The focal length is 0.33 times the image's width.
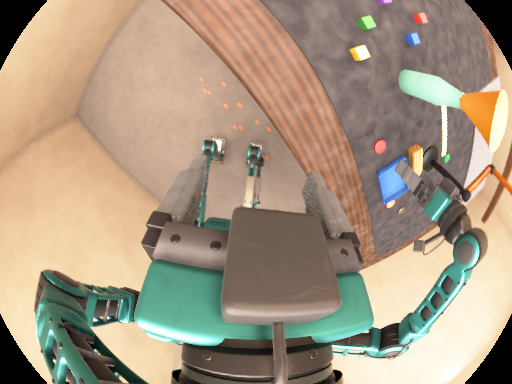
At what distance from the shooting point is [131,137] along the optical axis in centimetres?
108.1

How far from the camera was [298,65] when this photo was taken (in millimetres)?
286

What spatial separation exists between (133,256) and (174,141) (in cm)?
95.4

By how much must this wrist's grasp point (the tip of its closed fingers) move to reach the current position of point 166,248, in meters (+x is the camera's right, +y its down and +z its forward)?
(-0.038, 0.039, -0.097)

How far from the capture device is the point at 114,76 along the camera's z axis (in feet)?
2.44

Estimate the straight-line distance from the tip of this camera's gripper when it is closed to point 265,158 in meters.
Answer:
1.10

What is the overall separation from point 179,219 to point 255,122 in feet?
3.55

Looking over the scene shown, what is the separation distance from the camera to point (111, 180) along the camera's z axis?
1.11 meters

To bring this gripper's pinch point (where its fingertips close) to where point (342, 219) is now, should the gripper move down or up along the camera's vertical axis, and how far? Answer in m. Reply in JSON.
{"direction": "down", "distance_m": 0.035}

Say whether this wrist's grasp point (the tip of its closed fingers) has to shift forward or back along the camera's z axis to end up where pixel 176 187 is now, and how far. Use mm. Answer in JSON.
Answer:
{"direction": "back", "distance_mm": 53}

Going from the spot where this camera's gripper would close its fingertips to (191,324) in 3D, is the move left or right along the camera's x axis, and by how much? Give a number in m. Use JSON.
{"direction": "left", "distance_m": 0.022}

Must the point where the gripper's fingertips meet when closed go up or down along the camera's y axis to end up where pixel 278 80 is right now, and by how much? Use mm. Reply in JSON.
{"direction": "up", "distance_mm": 223}

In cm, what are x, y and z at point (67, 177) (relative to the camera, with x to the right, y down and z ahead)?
(-144.3, -11.1, 72.4)

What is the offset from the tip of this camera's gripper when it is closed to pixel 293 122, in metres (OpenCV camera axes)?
(0.086, -0.147, 0.214)

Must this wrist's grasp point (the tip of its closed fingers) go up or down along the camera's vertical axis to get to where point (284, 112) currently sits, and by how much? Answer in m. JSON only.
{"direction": "up", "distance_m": 0.165}

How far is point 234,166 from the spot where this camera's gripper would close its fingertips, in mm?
1144

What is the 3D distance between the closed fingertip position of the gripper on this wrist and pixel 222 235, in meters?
0.09

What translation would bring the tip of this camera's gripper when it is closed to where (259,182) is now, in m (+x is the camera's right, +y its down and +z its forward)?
(0.021, -0.044, 0.920)

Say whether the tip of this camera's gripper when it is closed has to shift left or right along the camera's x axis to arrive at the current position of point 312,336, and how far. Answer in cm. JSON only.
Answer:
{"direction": "right", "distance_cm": 1.8}

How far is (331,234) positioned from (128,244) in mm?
1464
